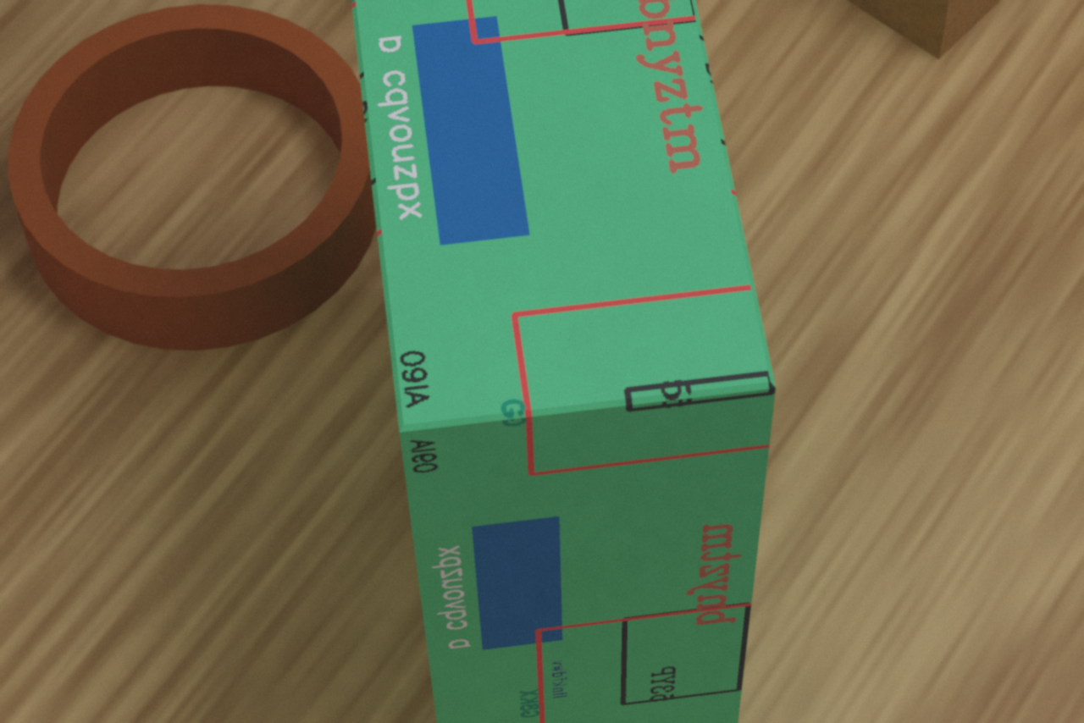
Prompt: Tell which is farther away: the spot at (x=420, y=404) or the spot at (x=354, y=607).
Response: spot at (x=354, y=607)

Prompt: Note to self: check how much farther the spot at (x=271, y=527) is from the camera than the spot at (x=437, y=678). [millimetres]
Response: 130

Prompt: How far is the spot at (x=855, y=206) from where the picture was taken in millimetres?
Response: 653

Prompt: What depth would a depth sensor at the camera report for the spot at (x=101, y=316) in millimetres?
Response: 629

